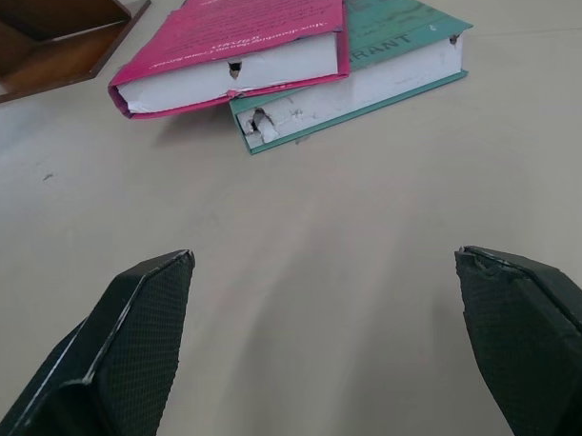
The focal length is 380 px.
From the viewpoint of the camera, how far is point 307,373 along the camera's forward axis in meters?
0.137

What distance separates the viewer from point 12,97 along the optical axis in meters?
0.462

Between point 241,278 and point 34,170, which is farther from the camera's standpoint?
point 34,170

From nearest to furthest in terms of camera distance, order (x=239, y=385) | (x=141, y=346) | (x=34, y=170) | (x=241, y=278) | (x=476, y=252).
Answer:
(x=141, y=346) → (x=476, y=252) → (x=239, y=385) → (x=241, y=278) → (x=34, y=170)

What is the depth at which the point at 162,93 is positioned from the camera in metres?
0.259

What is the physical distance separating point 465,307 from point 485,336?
0.039 feet

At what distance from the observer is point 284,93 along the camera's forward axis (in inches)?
9.40

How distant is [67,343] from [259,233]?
13.7cm

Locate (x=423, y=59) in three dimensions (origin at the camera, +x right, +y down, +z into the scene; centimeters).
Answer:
(8.7, -10.3, 24.6)

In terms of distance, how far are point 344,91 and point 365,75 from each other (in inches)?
0.65

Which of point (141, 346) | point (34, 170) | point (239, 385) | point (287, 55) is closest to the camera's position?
point (141, 346)

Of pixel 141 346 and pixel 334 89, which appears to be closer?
pixel 141 346

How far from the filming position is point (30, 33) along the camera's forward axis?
56.2 cm

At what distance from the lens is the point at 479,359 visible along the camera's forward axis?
0.084 metres

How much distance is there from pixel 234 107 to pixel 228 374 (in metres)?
0.166

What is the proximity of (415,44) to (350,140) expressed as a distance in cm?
7.6

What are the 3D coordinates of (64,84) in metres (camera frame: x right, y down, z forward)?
(-0.271, -0.160, 0.448)

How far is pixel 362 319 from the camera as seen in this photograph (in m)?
0.146

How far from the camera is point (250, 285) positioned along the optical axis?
0.568 feet

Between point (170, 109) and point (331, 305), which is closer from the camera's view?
point (331, 305)

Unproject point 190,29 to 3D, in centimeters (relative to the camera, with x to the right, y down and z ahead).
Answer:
(-7.8, -14.7, 29.5)

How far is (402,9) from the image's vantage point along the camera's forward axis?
0.928 feet

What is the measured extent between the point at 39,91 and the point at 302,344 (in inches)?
18.96
